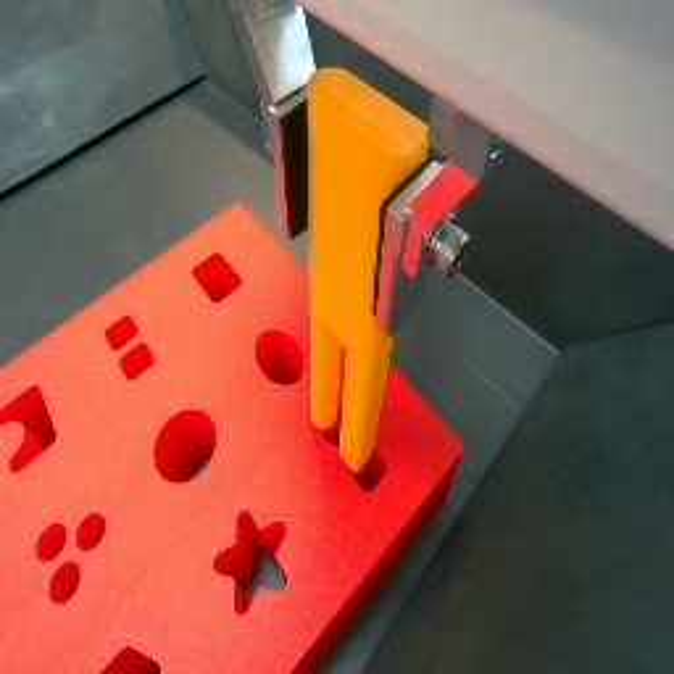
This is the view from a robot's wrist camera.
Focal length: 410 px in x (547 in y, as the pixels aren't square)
- Between the spot at (135, 209) and the spot at (319, 562), which is at greater depth? Reply in plain English.
- It's the spot at (135, 209).
- depth of the spot at (401, 380)
(in centimetres) Reply in plain English.
- Depth: 25.2 centimeters.
- Which is at less depth: the spot at (472, 290) or the spot at (333, 651)? Reply in plain English.
- The spot at (333, 651) is nearer the lens.
- Give me the range from the camera to the spot at (588, 240). (in centimetres) Reply in plain English.
- 27.5 centimeters.
- I'd like the distance from the camera to the spot at (583, 261). (in centimetres) Reply in plain English.
- I'd say 28.2 centimeters.
- How far is the spot at (333, 651) away from the spot at (401, 380)? (in centimetres) Reply in plain English.
- approx 12.2 centimeters
